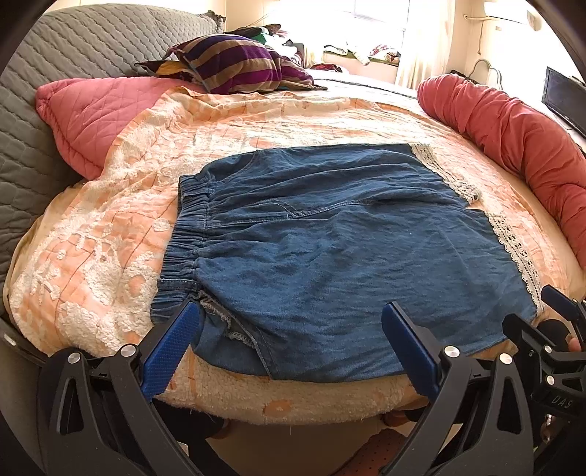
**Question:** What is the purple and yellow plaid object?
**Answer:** It looks like a plaid pillow or folded fabric.

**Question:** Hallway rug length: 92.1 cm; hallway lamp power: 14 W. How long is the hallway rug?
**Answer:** 92.1 cm

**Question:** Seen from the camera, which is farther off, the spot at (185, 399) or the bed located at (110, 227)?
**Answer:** the bed located at (110, 227)

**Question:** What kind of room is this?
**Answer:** It looks like a bedroom.

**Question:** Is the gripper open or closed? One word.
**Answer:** Open

